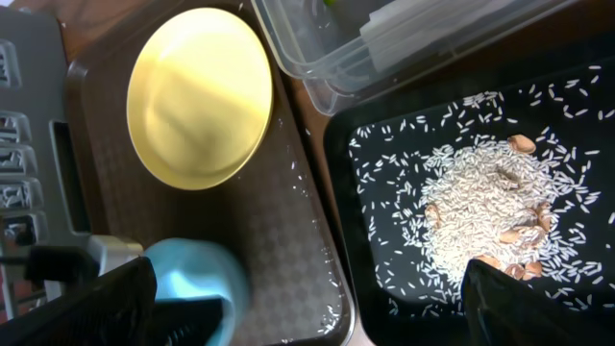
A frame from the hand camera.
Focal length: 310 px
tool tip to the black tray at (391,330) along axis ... 10.6 centimetres.
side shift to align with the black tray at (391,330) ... Right by 7.0 centimetres.
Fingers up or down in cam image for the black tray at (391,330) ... Down.
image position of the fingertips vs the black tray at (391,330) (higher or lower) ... Higher.
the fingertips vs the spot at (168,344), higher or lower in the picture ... Higher.
